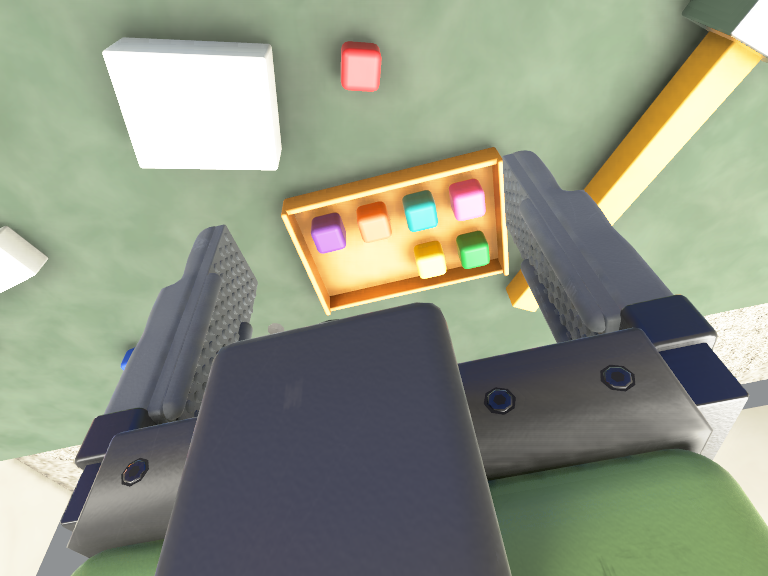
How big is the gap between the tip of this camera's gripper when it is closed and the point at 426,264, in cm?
24.2

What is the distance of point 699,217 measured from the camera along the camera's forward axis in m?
0.422

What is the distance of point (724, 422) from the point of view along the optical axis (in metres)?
0.075

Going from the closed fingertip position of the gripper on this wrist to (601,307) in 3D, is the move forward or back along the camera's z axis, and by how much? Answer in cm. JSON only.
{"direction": "back", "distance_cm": 6.7}

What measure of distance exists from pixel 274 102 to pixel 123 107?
94mm

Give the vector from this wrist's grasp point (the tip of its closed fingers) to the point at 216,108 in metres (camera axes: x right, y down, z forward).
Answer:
(-0.103, -0.094, 0.130)

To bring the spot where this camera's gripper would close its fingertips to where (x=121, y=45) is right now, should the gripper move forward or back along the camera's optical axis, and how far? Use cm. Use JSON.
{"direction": "forward", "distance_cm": 11.3}

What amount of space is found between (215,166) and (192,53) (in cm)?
7.2

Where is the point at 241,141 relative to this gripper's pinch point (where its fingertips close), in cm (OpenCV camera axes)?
(-9.2, -7.7, 14.5)

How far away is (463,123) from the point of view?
34.2 centimetres

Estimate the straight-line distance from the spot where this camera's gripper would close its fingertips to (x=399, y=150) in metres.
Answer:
0.215

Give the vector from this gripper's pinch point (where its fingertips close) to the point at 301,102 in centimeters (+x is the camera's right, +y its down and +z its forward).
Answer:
(-5.5, -11.2, 16.5)

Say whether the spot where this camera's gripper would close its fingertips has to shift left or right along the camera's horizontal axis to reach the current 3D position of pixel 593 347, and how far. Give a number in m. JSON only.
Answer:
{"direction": "right", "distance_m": 0.039}

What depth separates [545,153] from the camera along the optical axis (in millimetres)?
365

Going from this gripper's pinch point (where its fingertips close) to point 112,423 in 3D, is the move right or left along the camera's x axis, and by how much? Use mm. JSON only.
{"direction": "left", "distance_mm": 52}

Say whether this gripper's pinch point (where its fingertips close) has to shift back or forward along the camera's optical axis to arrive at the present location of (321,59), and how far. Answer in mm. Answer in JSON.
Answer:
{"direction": "forward", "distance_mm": 147}

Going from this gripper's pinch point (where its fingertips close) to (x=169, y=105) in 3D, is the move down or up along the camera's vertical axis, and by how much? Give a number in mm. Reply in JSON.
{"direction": "up", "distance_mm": 94}

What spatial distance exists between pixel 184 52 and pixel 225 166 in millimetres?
73

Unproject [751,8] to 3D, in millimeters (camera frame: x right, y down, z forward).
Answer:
(212, -162, 255)

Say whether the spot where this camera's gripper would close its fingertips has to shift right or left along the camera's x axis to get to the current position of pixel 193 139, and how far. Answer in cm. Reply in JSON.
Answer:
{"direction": "left", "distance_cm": 12.4}
